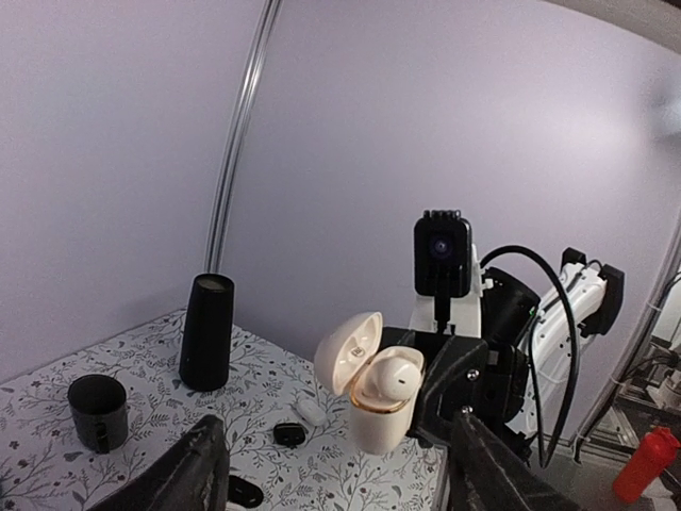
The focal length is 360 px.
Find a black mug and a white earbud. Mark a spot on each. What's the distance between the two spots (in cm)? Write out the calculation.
Black mug: at (98, 396), depth ~ 44.2 cm
White earbud: at (394, 377), depth ~ 11.5 cm
Gap in the image plane ~ 42.4 cm
Depth gap = 44.2 - 11.5 = 32.7 cm
Distance = sqrt(gap in the image plane**2 + depth gap**2) = sqrt(42.4**2 + 32.7**2) = 53.5 cm
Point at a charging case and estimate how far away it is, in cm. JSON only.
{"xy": [344, 357], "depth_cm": 13.0}
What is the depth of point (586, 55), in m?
0.54
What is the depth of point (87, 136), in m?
0.49
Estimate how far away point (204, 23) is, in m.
0.62
